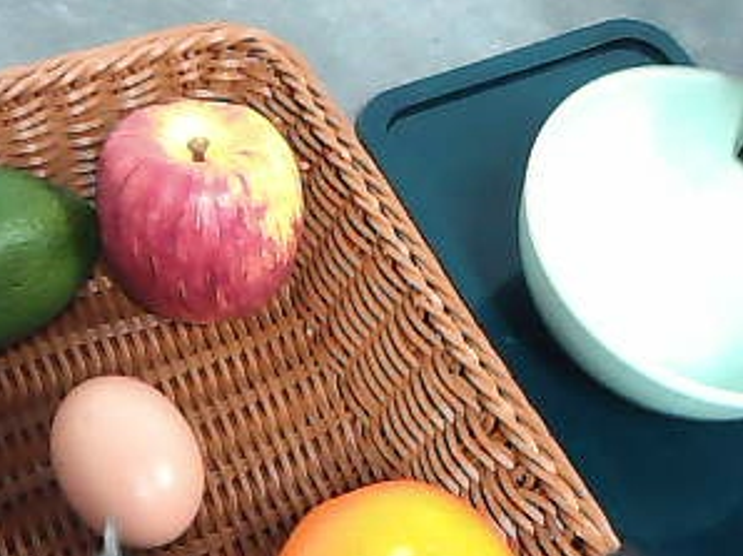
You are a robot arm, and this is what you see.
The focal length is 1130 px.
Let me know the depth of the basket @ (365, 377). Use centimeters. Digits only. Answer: 39.9
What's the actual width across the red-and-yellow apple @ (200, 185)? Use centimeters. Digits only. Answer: 6.7
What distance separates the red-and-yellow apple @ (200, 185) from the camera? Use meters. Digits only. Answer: 0.363
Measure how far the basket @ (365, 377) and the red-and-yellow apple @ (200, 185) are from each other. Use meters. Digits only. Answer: 0.090
